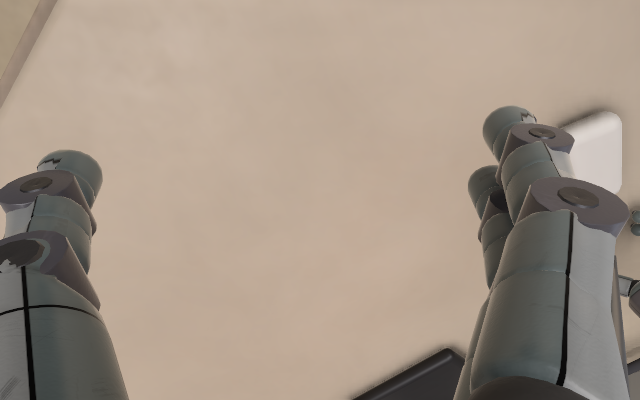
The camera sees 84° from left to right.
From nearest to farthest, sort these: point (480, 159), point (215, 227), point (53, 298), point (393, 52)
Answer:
point (53, 298), point (393, 52), point (480, 159), point (215, 227)

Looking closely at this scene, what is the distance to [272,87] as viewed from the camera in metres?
0.34

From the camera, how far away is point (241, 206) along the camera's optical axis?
1.367 ft

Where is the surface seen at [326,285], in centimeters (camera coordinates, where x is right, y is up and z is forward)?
(0.9, -11.9, 50.0)

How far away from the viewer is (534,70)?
0.35 metres

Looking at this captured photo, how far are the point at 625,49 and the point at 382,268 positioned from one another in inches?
13.62

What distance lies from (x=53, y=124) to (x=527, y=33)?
1.499ft

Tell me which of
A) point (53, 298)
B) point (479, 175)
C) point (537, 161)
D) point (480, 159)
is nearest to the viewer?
point (53, 298)

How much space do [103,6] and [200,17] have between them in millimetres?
78

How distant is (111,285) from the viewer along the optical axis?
18.75 inches

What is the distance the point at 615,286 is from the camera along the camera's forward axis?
6.3 centimetres

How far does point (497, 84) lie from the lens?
1.156 feet

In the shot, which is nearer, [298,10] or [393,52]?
[298,10]

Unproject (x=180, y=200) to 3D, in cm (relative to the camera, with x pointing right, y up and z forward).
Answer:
(-15.9, -0.1, 40.7)

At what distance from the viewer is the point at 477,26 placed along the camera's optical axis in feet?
1.05

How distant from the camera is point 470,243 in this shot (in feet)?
1.54

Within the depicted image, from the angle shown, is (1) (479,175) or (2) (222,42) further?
(2) (222,42)

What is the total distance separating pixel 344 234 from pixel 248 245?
0.399ft

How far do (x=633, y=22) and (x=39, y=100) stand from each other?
1.817 ft

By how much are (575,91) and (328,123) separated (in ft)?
0.82

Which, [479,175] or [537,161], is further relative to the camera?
[479,175]

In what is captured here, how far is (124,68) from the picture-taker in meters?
0.32

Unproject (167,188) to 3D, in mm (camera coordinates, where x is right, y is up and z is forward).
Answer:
(-169, 13, 397)
